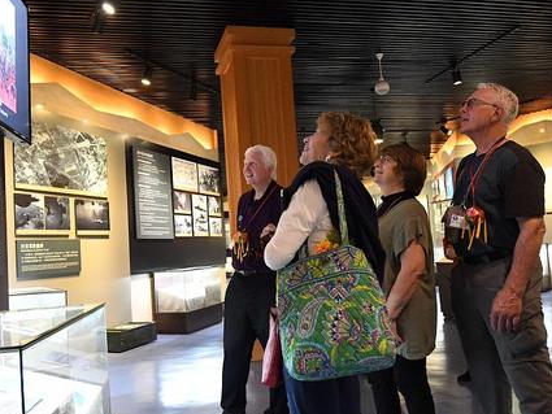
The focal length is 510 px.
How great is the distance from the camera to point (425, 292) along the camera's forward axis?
2211mm

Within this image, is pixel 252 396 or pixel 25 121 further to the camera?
pixel 252 396

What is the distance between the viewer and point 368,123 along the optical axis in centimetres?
177

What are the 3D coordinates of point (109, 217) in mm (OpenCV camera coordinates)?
(-2060, 129, 6153)

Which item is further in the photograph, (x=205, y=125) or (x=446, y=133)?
(x=446, y=133)

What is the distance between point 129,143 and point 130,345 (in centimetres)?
263

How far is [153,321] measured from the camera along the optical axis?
670 cm

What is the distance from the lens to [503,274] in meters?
2.01

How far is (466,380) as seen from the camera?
3626 mm

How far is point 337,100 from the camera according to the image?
27.6 feet

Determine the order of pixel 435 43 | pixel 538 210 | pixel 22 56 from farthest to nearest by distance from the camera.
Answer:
pixel 435 43
pixel 22 56
pixel 538 210

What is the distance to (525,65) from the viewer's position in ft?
24.0

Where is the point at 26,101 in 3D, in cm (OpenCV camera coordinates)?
(-127, -53, 249)

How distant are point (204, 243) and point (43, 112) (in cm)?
356

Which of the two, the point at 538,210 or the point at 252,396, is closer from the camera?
the point at 538,210

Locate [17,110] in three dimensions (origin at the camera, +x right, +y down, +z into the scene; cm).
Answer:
(-124, -46, 235)

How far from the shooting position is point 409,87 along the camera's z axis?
7977mm

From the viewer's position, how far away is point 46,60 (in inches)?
217

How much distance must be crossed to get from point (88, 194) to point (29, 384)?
4974 mm

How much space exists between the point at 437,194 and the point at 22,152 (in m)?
10.4

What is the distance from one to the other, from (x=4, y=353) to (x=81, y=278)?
15.9 ft

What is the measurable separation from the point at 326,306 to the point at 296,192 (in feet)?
1.16

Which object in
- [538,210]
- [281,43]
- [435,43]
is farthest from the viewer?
[435,43]
